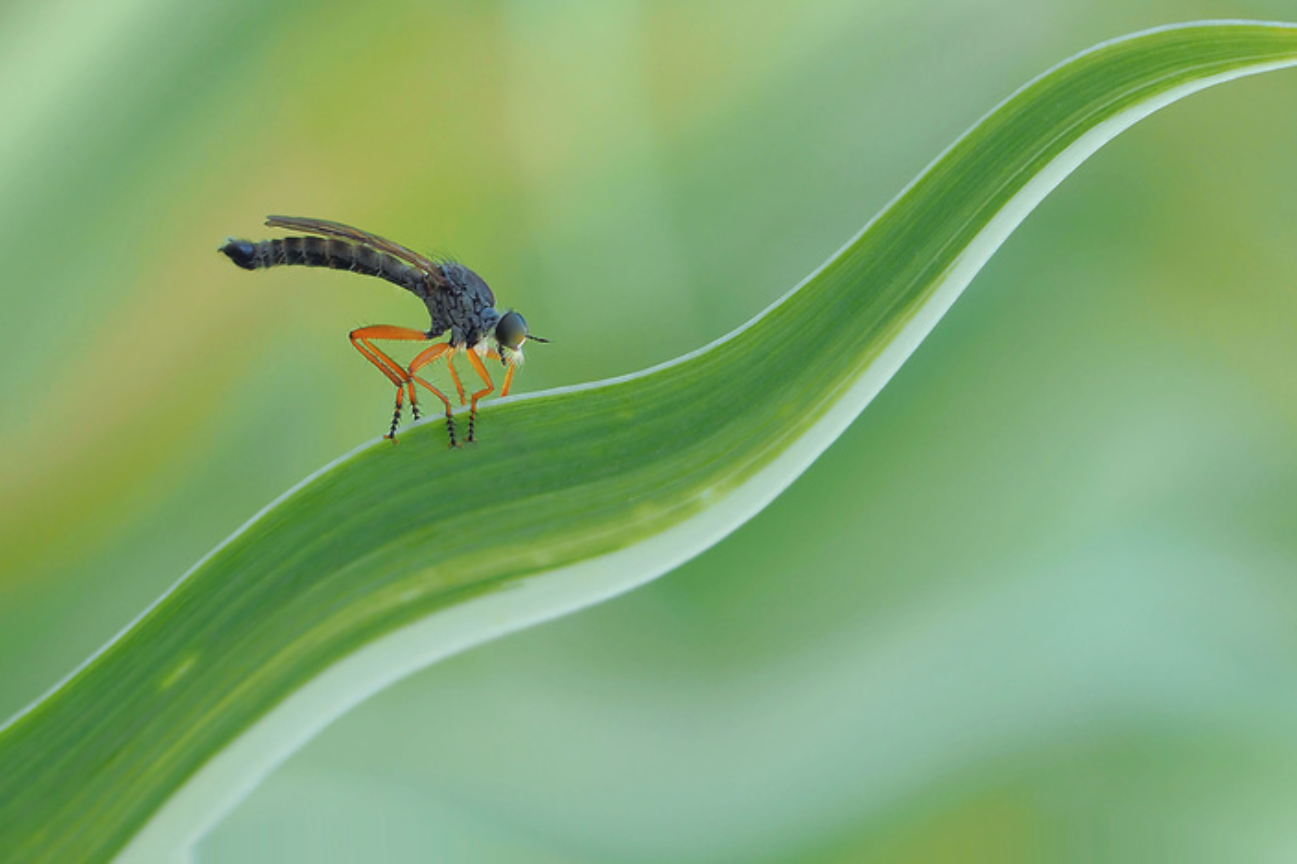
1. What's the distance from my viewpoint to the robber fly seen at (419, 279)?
2.1 inches.
